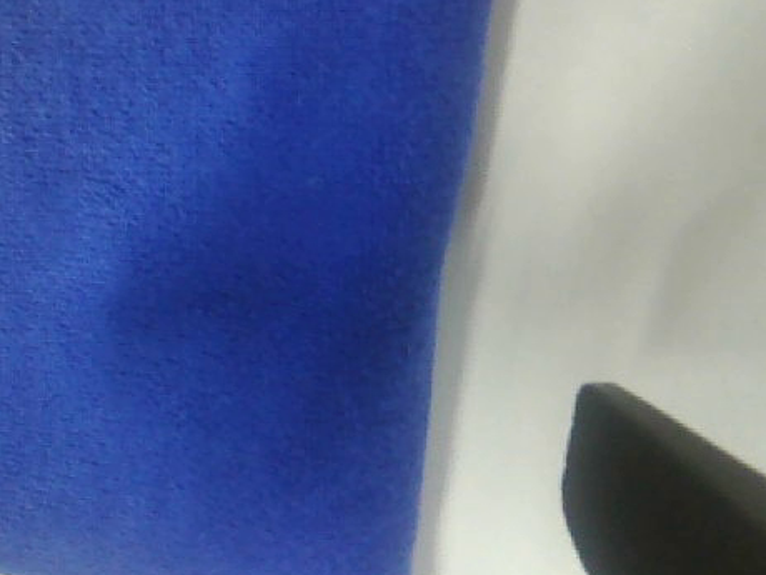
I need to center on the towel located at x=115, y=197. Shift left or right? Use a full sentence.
Horizontally, the towel located at x=115, y=197 is offset from the gripper to the left.
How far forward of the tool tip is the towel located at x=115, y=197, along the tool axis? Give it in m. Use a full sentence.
Along the tool axis, the towel located at x=115, y=197 sits beyond the tool tip by 0.033 m.
